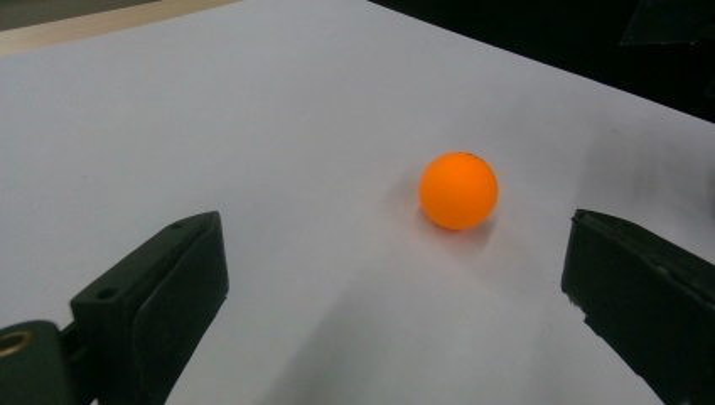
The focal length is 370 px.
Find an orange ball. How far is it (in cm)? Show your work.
Location: (457, 183)
Edge pixels: (423, 173), (492, 208)
Size in pixels = sqrt((492 - 423)^2 + (208 - 173)^2) = 77 px
Real size: about 3.8 cm
Distance = focal length * real size / size in pixels = 370 * 3.8 / 77 = 18.3 cm
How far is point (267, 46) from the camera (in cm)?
33.3
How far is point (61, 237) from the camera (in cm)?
16.9
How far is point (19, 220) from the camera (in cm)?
17.3
